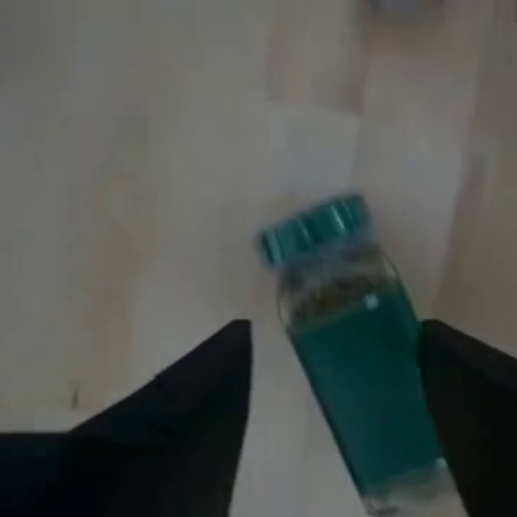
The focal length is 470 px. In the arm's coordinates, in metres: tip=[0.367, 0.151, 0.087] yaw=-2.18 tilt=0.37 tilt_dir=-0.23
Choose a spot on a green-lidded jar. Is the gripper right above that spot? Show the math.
Green-lidded jar: pixel (349, 318)
Going straight down, the gripper lands at: (341, 320)
Error right in the picture ≈ 0.002 m
Error up in the picture ≈ 0.002 m
Picture right, in the arm's axes = (cos(yaw), sin(yaw)) = (cos(-2.18), sin(-2.18)) = (-0.572, -0.820)
Picture up, in the arm's axes = (-sin(yaw), cos(yaw)) = (0.820, -0.572)
Move = error right × picture right + error up × picture up = 0.002 × (-0.572, -0.820) + 0.002 × (0.820, -0.572) = (0.000, -0.003) m
Goal = tip + move = (0.367, 0.151) + (0.000, -0.003) = (0.367, 0.148) m
Distance to move = √(0.000² + (-0.003)²) = 0.003 m
Lined up (within 0.02 m)? 0.003 < 0.02, so yes
